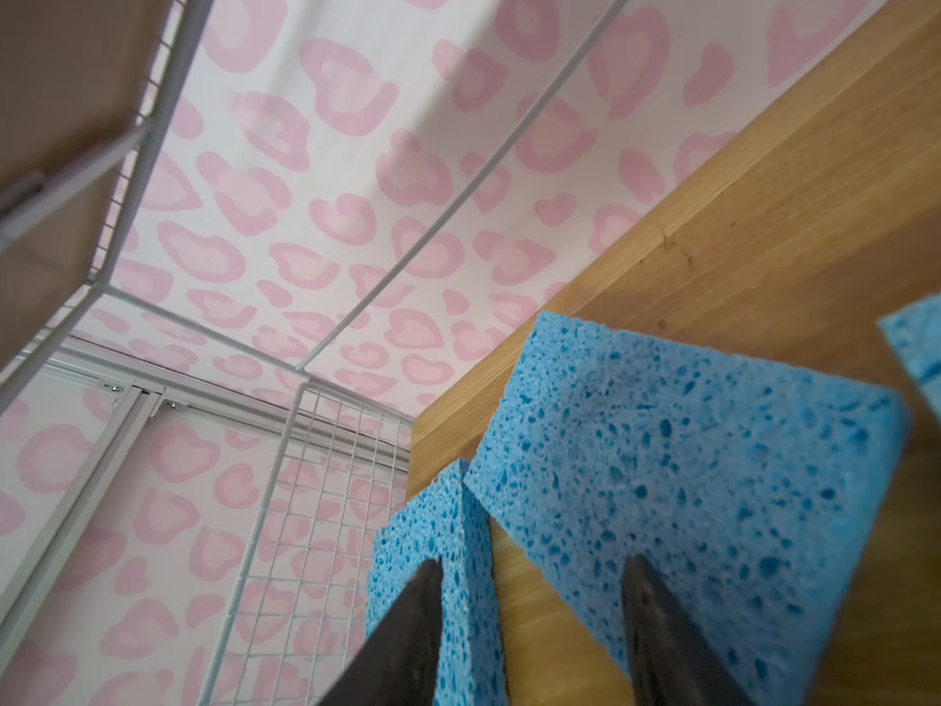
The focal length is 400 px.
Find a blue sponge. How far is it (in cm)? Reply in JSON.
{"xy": [700, 459], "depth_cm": 9.8}
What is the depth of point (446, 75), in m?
0.283
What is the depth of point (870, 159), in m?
0.113
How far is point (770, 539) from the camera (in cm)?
8.1
